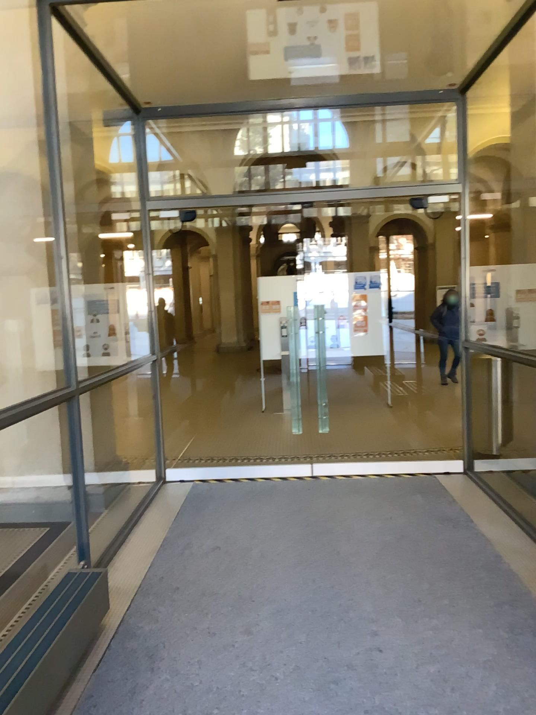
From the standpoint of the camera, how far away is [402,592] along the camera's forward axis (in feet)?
10.2

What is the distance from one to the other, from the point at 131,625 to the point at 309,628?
876 mm

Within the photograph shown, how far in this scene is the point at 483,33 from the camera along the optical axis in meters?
3.82

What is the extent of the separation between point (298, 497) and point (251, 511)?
0.44 metres

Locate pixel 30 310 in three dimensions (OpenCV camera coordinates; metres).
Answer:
(-1.80, -0.30, 4.52)

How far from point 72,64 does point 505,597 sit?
451 cm

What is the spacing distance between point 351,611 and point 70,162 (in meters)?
3.63

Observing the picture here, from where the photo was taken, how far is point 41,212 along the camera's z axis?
14.5 ft

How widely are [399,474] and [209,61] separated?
136 inches

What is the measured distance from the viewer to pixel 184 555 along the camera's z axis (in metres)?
3.71

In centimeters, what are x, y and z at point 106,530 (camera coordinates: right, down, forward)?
(-109, 122, 400)

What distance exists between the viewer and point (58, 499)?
15.2 feet

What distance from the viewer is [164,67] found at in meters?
4.01

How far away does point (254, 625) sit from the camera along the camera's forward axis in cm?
288

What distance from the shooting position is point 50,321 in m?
4.57

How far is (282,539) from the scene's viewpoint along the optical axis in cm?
390

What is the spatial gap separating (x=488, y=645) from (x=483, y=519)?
1474 mm

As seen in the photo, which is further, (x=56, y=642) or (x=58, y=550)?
(x=58, y=550)

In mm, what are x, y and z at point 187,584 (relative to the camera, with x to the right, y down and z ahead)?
(-450, 1320, 3346)
